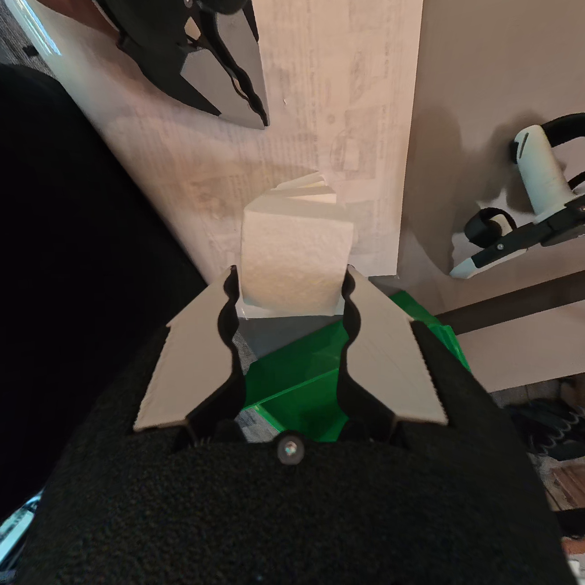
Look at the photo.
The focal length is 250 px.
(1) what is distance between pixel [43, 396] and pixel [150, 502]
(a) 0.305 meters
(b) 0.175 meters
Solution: b
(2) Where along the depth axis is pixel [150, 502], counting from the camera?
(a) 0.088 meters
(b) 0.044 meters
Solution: b
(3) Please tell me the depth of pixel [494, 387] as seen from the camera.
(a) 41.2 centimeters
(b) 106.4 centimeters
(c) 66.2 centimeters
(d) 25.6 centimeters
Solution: a
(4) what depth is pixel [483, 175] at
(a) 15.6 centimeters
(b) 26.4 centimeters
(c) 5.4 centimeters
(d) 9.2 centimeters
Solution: b
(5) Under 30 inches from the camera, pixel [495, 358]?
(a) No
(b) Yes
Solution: b
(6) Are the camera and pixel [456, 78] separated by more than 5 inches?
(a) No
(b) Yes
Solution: b
